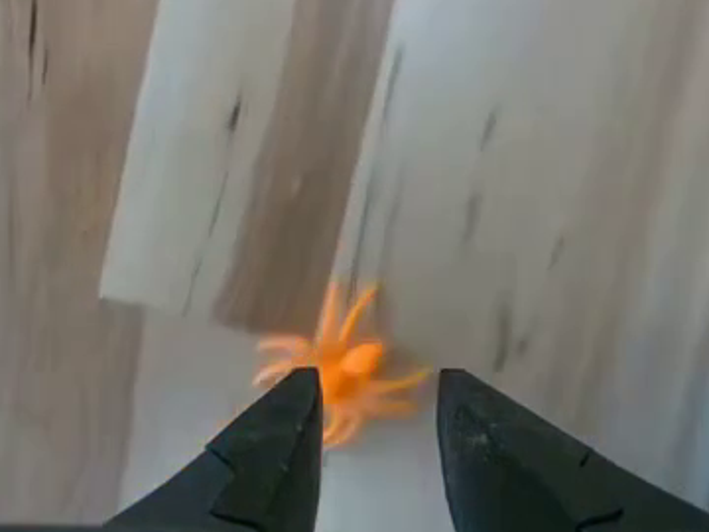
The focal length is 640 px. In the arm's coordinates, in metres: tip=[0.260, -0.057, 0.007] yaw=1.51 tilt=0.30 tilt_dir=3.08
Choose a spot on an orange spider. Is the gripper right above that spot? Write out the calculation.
Orange spider: pixel (339, 359)
Where the gripper would land: (378, 382)
Gap right in the picture ≈ -0.008 m
Gap up in the picture ≈ 0.006 m
Picture right, in the arm's axes = (cos(yaw), sin(yaw)) = (cos(1.51), sin(1.51)) = (0.061, 0.998)
Picture up, in the arm's axes = (-sin(yaw), cos(yaw)) = (-0.998, 0.061)
Move = gap right × picture right + gap up × picture up = -0.008 × (0.061, 0.998) + 0.006 × (-0.998, 0.061) = (-0.006, -0.008) m
New position = tip + move = (0.260, -0.057) + (-0.006, -0.008) = (0.254, -0.065) m
Length of the move = √((-0.006)² + (-0.008)²) = 0.010 m
Lined up (within 0.02 m)? 0.010 < 0.02, so yes
